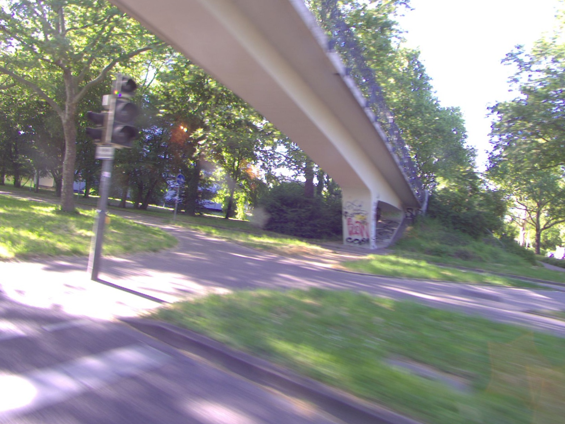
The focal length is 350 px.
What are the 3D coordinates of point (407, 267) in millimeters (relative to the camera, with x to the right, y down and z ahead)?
(4346, 1851, 11854)

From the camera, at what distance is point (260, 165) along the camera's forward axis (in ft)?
110

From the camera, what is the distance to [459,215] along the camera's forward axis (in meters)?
23.6

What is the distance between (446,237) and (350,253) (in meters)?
9.48

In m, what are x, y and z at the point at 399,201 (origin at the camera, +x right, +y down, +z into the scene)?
(8.31, -0.68, 24.35)

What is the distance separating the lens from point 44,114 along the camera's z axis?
3190 cm

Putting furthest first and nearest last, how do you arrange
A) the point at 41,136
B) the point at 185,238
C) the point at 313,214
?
1. the point at 41,136
2. the point at 313,214
3. the point at 185,238

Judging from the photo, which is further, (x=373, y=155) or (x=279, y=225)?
(x=279, y=225)

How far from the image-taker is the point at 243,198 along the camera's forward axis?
39.0 metres

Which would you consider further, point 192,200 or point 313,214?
point 192,200

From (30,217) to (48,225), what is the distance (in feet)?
9.77

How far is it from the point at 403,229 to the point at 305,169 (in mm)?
8497

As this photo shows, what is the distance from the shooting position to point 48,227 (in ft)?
36.1

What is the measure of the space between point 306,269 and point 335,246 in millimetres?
8963

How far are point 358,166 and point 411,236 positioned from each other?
33.0ft

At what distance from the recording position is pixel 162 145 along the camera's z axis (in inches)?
1231

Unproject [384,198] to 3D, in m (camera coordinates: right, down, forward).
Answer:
(5.90, -0.78, 20.00)

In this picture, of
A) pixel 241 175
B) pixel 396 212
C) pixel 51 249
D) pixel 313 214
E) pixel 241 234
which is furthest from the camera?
pixel 241 175

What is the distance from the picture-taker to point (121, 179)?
28081mm

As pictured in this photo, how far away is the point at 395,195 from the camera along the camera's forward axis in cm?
2287

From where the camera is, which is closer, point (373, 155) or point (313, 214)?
point (373, 155)

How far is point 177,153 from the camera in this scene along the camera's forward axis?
1204 inches

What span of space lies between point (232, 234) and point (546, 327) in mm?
13929
